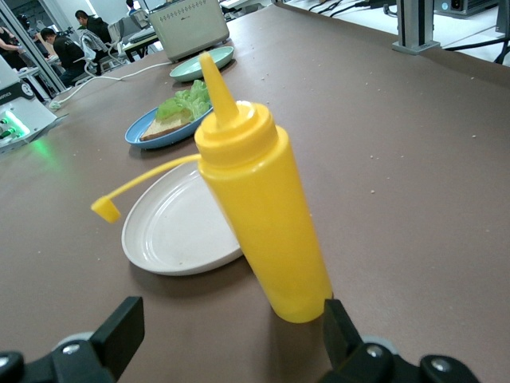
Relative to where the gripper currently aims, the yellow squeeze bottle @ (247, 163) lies 6 millimeters right and 76 millimeters up.
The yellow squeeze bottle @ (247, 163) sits 135 millimeters from the camera.
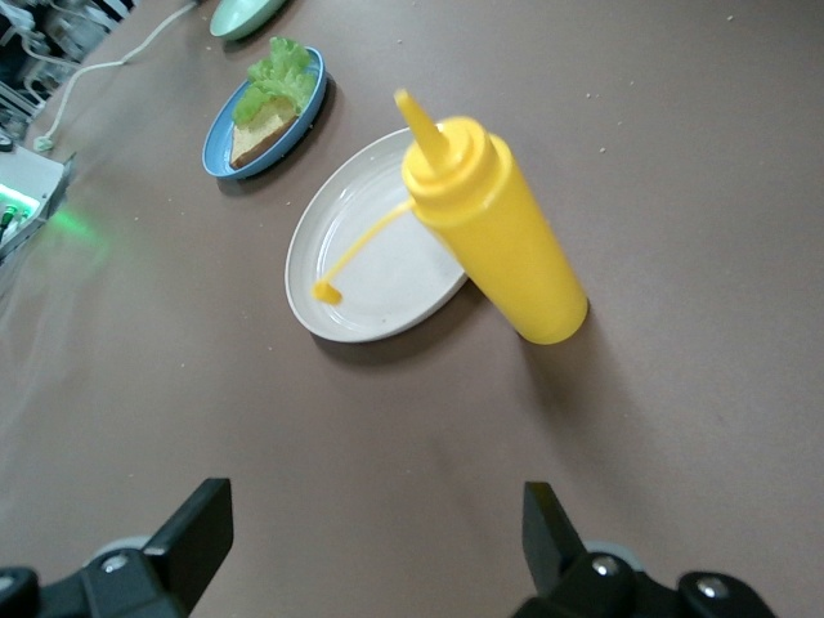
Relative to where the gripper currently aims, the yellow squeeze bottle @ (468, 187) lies 31 millimeters right and 103 millimeters up.
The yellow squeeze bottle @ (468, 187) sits 190 millimeters from the camera.
